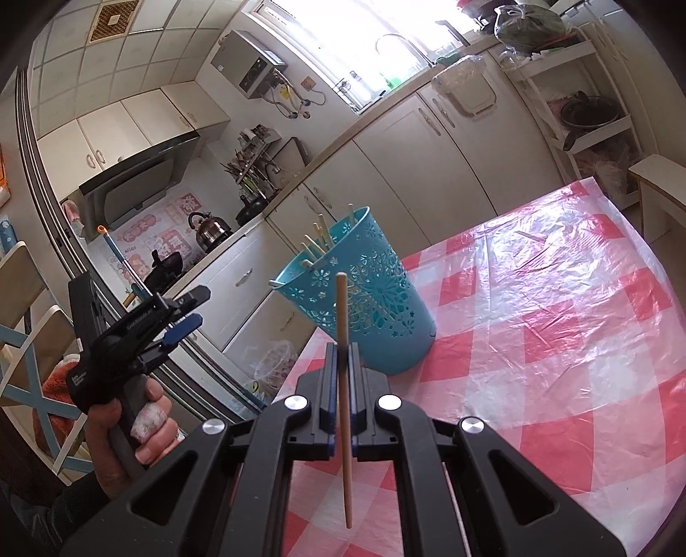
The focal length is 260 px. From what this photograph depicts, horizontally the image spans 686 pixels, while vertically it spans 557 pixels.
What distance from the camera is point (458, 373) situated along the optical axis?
0.728 feet

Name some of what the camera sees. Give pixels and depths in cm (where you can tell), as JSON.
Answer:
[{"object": "chair", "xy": [26, 343]}, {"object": "white stool", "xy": [660, 189]}, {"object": "basket", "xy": [373, 309], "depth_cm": 24.2}]

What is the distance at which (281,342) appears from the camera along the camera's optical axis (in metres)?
1.150

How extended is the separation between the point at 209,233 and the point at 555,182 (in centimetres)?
192.9

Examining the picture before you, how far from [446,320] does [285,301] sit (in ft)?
4.184

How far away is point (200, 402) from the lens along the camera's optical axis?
550 millimetres

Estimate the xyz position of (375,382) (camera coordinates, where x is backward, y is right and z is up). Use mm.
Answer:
(-90, 12, -34)

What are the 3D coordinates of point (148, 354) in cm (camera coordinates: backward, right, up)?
(-20.8, -19.9, -6.9)

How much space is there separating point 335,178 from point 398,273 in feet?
3.673

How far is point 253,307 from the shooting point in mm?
1330

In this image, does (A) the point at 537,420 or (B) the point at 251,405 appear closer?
(A) the point at 537,420

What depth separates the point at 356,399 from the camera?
8.1 cm

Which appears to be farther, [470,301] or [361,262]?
[470,301]

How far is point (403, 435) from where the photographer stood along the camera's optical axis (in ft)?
0.204

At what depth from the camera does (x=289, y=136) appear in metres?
1.717

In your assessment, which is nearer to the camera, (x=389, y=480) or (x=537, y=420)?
(x=537, y=420)

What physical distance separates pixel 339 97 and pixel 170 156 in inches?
46.93

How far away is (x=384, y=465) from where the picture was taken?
0.190 m
